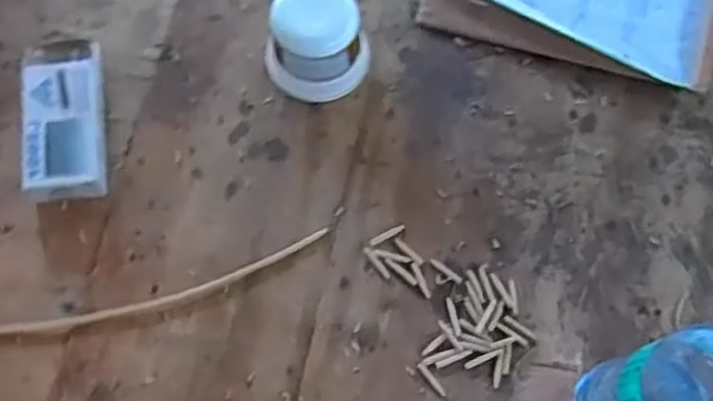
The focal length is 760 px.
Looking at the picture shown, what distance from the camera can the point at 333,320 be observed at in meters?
0.647

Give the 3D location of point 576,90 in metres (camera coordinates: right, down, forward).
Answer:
(0.209, -0.103, 0.720)

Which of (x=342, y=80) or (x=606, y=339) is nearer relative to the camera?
(x=606, y=339)

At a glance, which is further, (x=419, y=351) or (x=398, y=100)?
(x=398, y=100)

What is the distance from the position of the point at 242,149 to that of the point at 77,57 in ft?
0.601

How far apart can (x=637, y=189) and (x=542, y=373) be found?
0.194 metres

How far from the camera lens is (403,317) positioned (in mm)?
649

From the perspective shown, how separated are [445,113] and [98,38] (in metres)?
0.339

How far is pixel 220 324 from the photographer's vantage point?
0.650 meters

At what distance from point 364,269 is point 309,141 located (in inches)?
5.27

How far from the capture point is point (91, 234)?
67.9 centimetres

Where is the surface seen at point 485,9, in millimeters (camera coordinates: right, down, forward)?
(126, -185, 747)

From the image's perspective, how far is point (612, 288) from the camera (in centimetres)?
65.7

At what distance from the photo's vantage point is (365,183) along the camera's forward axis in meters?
0.699

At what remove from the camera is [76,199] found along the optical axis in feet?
2.257

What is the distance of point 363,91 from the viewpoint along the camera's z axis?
0.729 m

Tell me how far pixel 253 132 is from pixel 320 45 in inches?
4.04

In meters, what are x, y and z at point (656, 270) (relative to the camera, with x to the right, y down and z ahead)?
(0.268, 0.063, 0.668)

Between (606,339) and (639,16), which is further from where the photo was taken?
(639,16)

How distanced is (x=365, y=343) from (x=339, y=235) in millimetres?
99

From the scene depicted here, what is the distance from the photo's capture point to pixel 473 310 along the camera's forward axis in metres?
0.650
